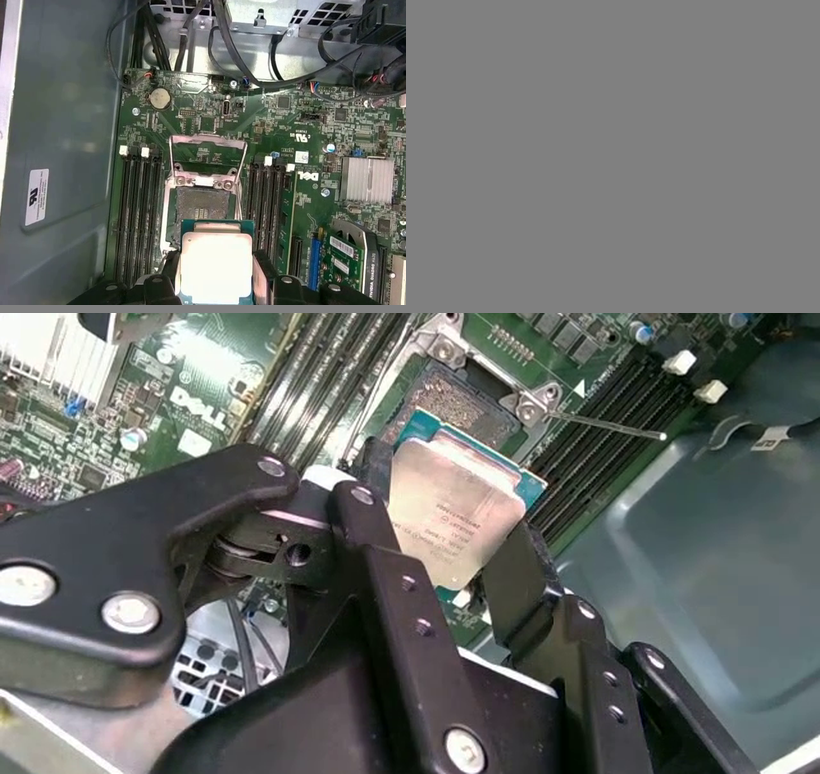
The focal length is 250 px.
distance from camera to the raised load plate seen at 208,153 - 250 mm.
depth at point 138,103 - 252 mm.
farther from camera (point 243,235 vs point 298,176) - Point 298,176.
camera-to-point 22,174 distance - 127 mm.
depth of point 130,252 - 246 mm.
